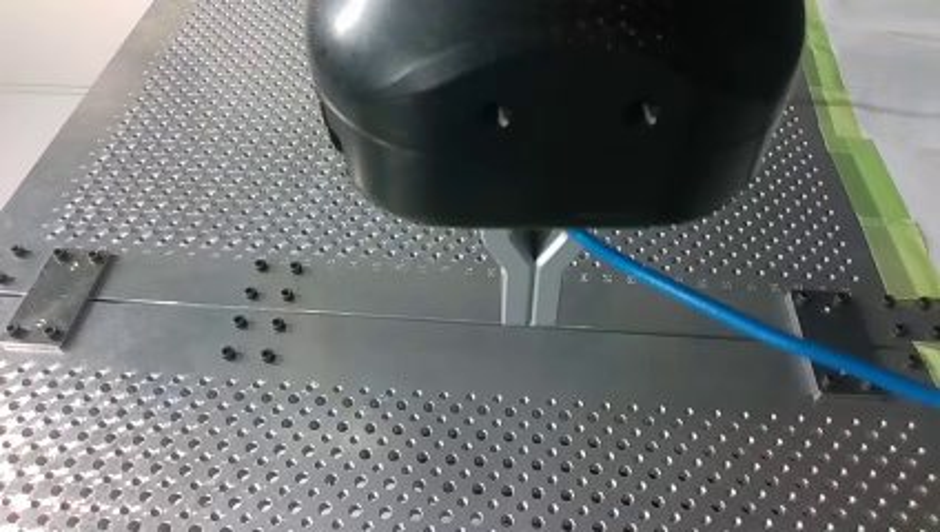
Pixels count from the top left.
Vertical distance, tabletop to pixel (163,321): 0.0 centimetres.
